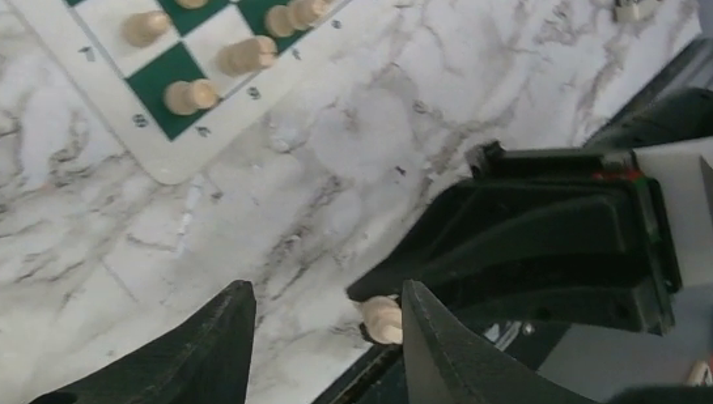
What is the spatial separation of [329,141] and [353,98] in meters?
0.034

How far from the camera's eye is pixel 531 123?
48.5 cm

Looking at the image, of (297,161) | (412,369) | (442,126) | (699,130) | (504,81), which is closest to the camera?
(412,369)

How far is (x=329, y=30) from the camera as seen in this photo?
0.346 m

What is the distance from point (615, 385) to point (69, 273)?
56.2 centimetres

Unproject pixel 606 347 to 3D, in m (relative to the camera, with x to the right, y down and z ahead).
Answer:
(0.261, 0.152, 0.586)

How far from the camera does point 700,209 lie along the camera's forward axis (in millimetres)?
200

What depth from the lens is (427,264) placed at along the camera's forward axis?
9.63 inches

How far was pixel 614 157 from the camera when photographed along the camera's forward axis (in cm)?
21.5

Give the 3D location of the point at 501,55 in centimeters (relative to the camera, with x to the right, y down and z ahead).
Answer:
(11.5, -11.6, 45.4)

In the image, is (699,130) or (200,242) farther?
(200,242)

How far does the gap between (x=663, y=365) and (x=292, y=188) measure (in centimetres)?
57.2

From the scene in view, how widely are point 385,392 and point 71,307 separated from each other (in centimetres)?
22.1

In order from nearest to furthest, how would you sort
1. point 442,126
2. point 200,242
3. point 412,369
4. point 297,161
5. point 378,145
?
point 412,369
point 200,242
point 297,161
point 378,145
point 442,126

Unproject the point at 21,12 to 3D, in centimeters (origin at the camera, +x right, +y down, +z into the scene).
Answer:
(-14.5, -8.2, 24.5)

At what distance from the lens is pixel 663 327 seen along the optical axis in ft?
0.738

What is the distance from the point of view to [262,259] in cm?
32.8

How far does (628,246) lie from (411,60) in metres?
0.226

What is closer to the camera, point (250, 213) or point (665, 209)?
point (665, 209)

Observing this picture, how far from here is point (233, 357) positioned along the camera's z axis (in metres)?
0.119

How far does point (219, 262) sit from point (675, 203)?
22.2 centimetres

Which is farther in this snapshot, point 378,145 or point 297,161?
point 378,145

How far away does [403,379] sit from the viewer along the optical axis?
407mm
